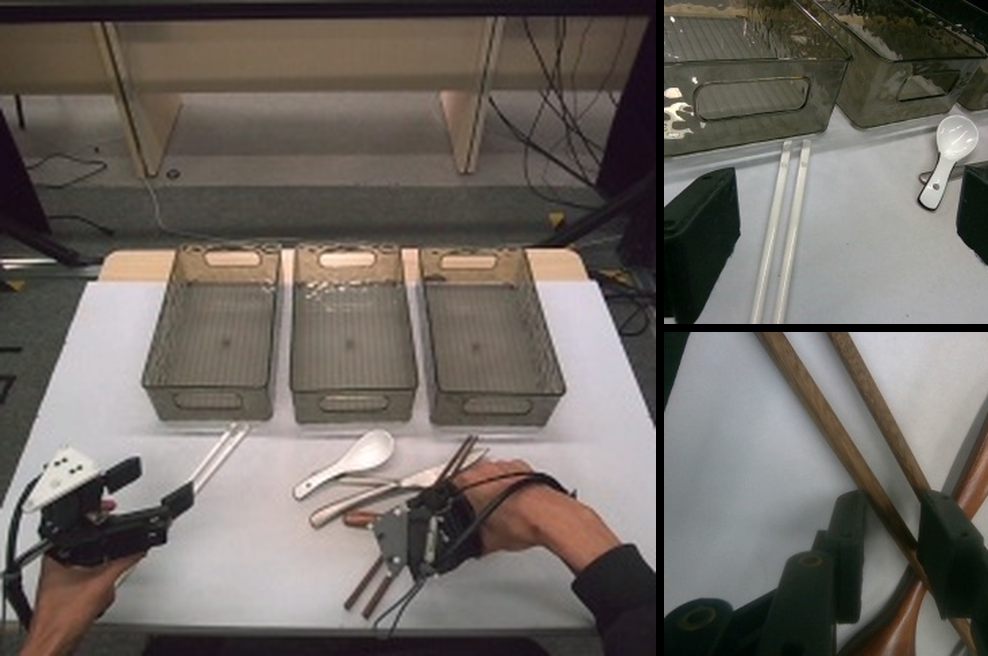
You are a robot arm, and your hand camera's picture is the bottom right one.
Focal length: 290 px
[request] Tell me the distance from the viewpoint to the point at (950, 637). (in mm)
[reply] About 131 mm
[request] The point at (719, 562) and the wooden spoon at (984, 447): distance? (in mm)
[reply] About 110 mm
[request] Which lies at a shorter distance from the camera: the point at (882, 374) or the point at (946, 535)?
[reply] The point at (946, 535)
